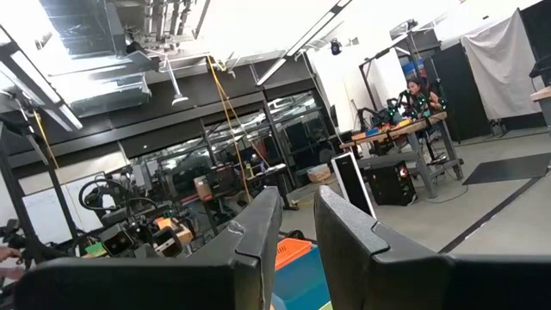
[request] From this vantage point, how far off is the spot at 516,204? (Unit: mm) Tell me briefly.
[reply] In this image, the depth of the spot at 516,204 is roughly 2299 mm.
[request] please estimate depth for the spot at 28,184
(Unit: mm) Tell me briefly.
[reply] In camera coordinates, the spot at 28,184 has a depth of 3210 mm.
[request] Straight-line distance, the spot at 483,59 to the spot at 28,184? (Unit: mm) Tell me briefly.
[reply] Measured in 3D, the distance from the spot at 483,59 to the spot at 28,184 is 6287 mm.
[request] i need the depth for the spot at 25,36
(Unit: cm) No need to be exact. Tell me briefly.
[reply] Relative to the camera, the spot at 25,36 sits at a depth of 256 cm.
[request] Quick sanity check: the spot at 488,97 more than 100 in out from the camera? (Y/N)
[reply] Y
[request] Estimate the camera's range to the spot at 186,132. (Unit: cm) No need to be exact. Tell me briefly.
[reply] The distance between the lens and the spot at 186,132 is 450 cm.
